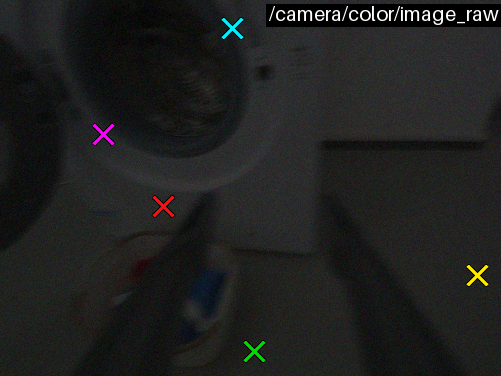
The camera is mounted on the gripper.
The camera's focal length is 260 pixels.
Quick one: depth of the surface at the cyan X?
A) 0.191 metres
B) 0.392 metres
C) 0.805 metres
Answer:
B
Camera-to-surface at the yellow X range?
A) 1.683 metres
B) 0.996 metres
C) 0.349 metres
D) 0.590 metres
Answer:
D
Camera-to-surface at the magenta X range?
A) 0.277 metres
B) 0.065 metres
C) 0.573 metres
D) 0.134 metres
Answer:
C
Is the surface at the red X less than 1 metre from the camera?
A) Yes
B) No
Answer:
A
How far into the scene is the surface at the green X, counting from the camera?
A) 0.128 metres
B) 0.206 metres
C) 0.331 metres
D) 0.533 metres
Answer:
D
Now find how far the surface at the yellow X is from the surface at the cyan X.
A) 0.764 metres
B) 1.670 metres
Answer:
A
